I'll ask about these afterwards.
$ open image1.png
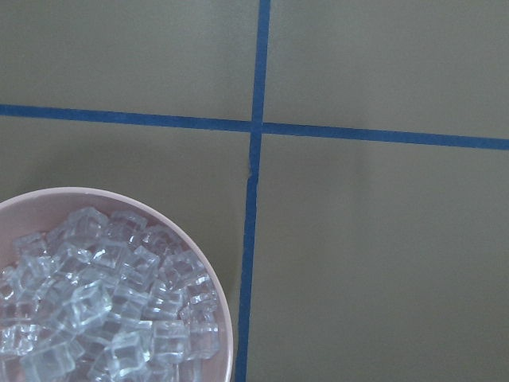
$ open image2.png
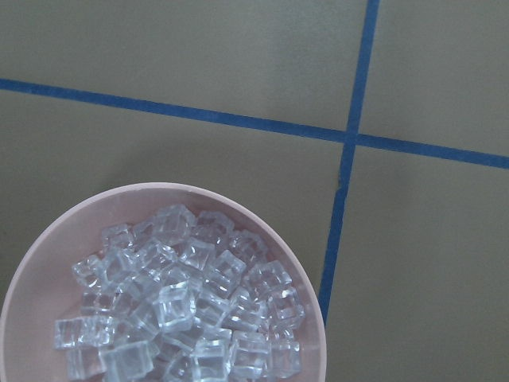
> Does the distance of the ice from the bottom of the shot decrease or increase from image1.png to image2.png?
increase
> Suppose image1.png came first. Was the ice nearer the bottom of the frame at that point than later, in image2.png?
yes
